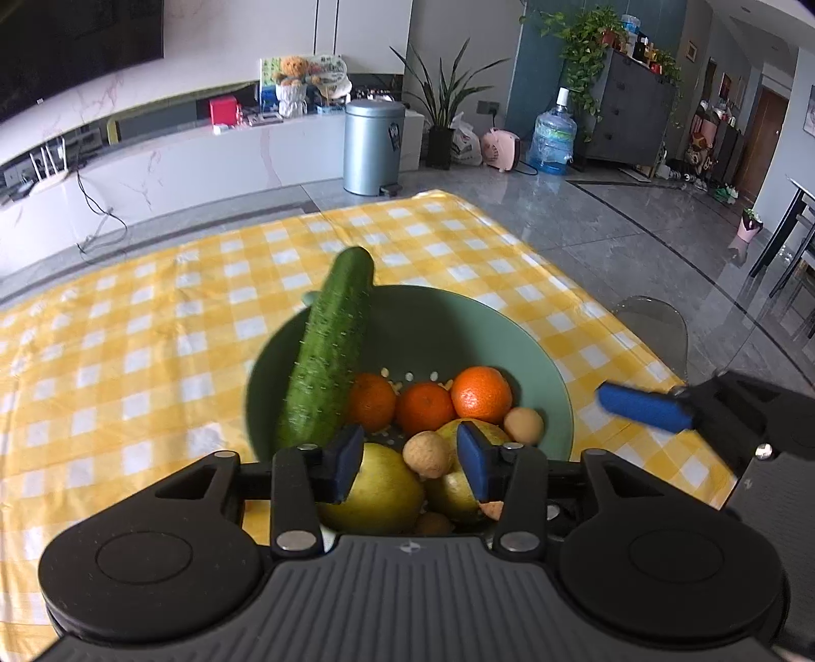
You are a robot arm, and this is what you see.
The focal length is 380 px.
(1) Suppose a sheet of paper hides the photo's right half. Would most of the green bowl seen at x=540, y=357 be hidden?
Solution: yes
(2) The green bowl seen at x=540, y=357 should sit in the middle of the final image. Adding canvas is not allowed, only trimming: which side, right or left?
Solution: left
